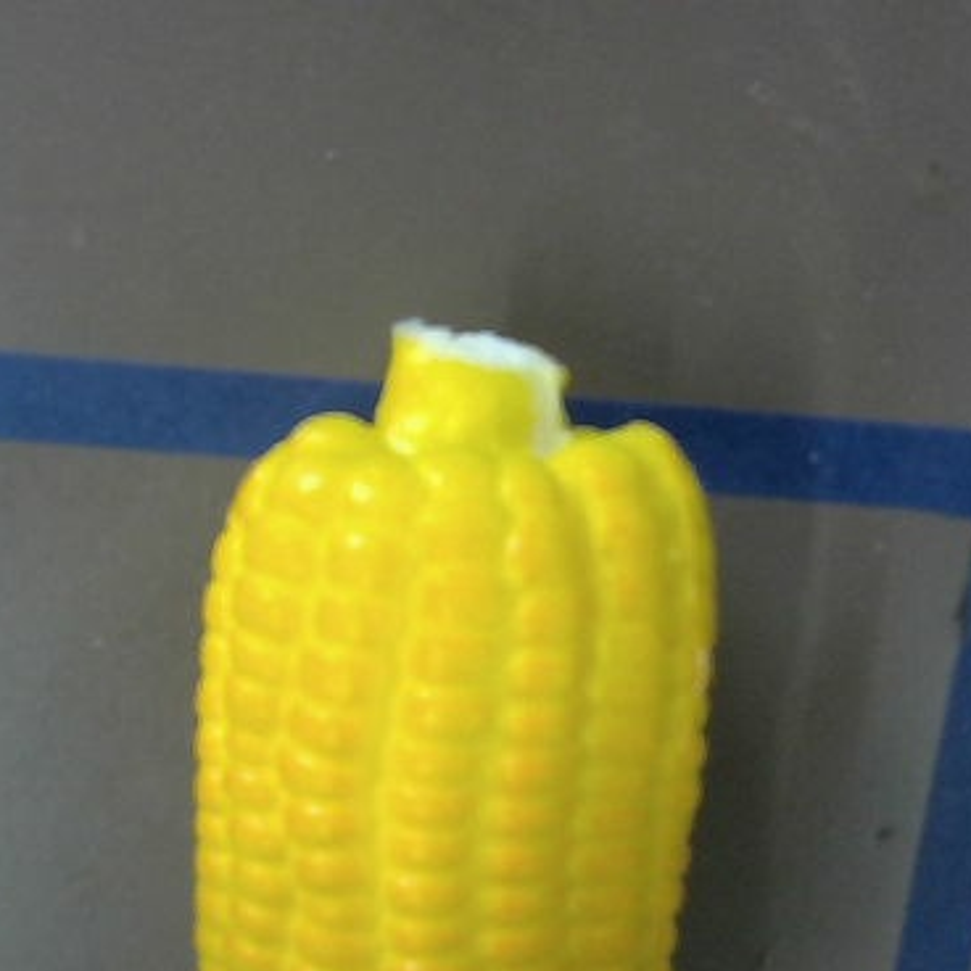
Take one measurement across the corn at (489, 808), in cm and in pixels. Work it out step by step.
Actual span ~ 4.8 cm
Opposite edges: (200, 782), (688, 827)
Span in pixels = sqrt((688 - 200)**2 + (827 - 782)**2) = 490 px
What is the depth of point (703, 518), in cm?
11.6
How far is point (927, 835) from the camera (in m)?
0.158
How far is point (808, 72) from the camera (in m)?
0.139
